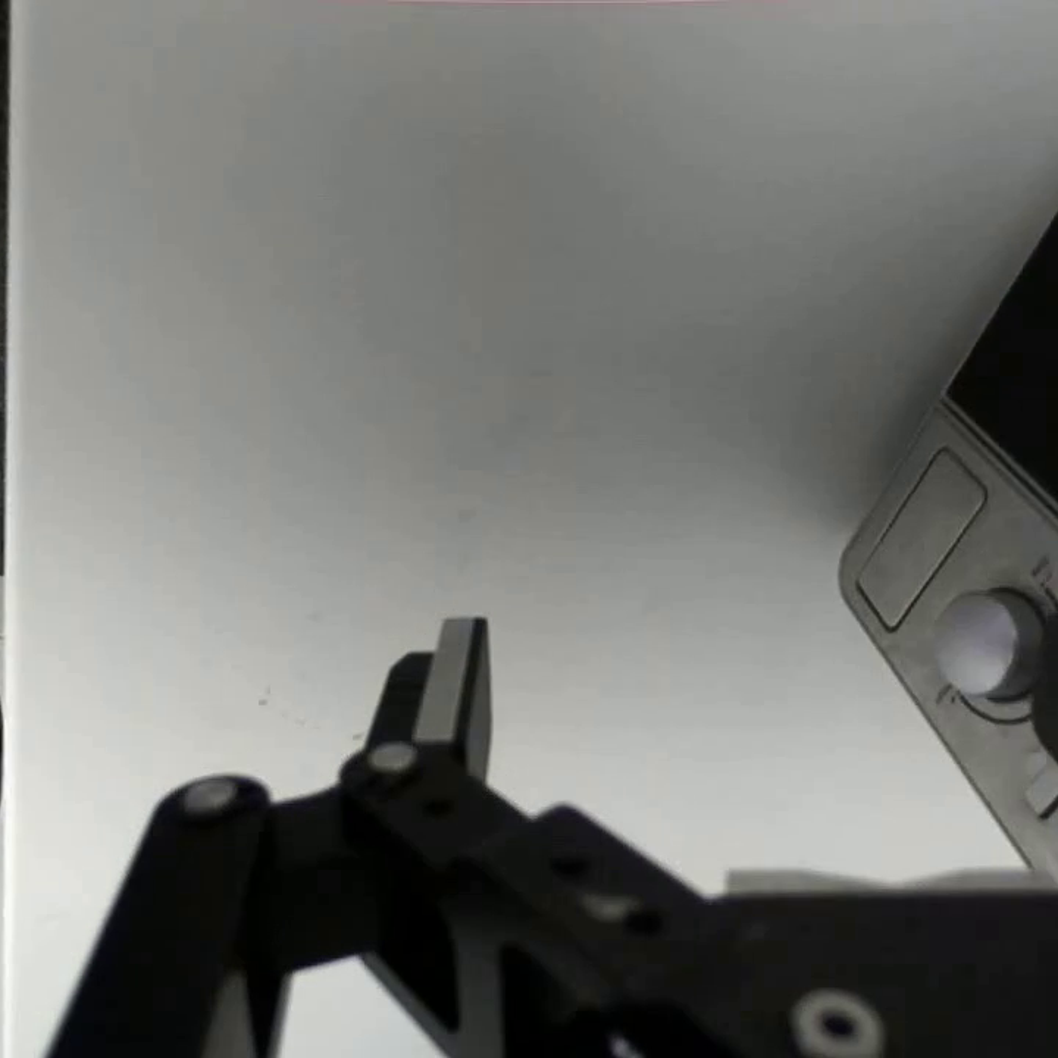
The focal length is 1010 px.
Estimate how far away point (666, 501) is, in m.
0.341
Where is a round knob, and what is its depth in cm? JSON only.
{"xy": [991, 629], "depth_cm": 28.3}
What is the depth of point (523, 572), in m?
0.345
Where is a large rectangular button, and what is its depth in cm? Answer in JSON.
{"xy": [945, 501], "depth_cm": 31.9}
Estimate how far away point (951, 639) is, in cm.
29.5
